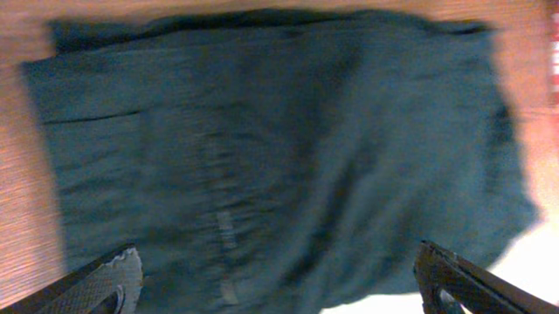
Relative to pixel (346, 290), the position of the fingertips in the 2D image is higher.
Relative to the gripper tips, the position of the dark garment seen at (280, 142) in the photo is higher.
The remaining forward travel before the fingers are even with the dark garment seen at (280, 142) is 17.1 centimetres.
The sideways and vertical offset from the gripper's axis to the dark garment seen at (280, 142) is 0.1 centimetres right and 3.0 centimetres down.
